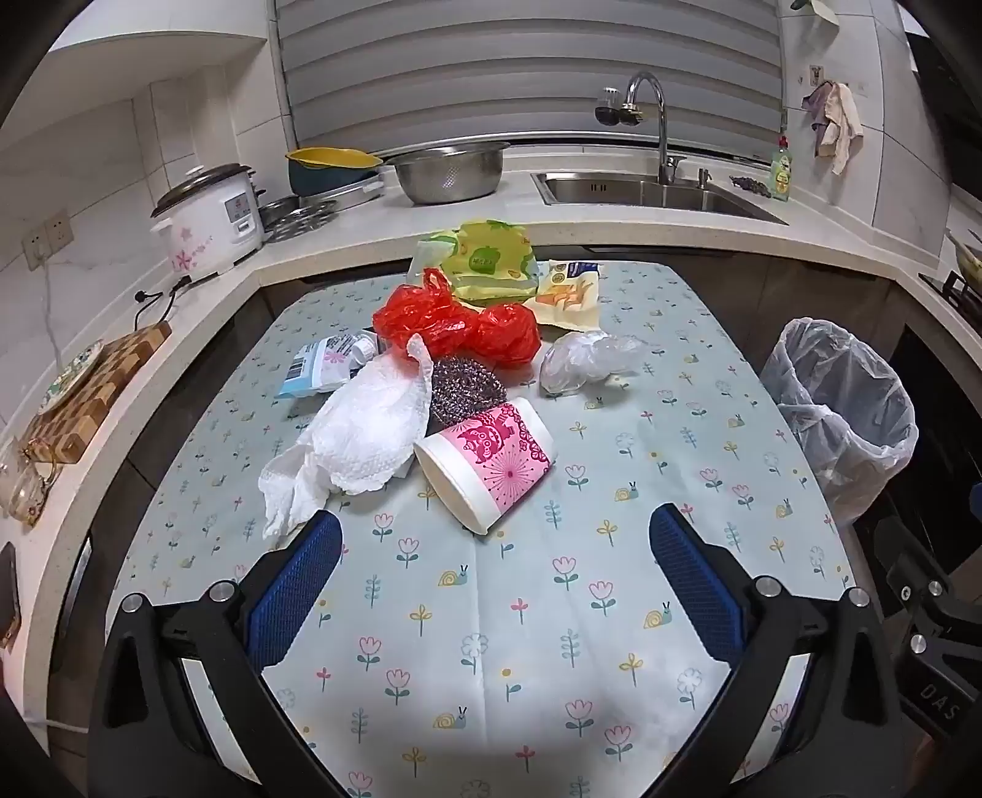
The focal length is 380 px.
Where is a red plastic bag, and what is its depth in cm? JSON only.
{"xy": [502, 333], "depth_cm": 31.8}
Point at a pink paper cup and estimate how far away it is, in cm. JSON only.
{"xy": [485, 461], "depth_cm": 24.5}
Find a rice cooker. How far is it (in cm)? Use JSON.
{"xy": [209, 225], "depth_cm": 54.5}
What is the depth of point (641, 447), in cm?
29.1
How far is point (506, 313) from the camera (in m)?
0.315
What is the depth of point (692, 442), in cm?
28.7
